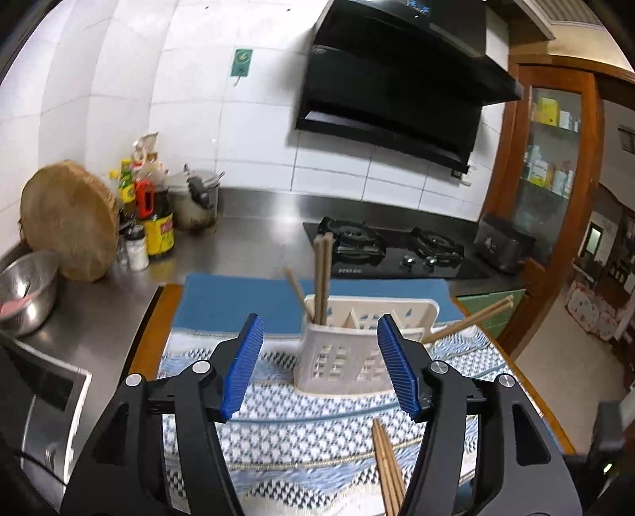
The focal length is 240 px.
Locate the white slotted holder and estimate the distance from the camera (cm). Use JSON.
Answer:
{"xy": [341, 357], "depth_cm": 28.0}

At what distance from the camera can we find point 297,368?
0.322 meters

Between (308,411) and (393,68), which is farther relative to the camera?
(393,68)

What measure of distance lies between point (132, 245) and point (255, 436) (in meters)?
0.531

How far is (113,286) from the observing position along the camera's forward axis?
0.435 m

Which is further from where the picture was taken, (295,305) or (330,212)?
(330,212)

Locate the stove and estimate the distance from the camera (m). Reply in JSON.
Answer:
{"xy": [397, 254], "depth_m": 0.910}

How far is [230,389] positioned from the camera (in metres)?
0.068

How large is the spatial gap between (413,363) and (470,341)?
51.7cm

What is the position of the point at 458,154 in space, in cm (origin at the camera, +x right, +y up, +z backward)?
(69.9, 51.6, -101.8)

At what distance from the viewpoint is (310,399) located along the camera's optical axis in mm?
312

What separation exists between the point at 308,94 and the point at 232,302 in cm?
77.0

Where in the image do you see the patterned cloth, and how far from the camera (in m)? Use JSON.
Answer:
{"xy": [278, 429], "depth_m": 0.260}

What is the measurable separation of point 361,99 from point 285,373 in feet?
3.120

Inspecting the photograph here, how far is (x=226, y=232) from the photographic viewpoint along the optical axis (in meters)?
0.819

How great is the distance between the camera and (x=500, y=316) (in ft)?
3.153

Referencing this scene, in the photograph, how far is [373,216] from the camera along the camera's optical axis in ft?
3.686

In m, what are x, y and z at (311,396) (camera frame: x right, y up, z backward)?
(-0.013, -0.205, -0.316)

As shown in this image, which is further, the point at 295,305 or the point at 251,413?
the point at 295,305

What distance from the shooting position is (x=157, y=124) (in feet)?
2.391
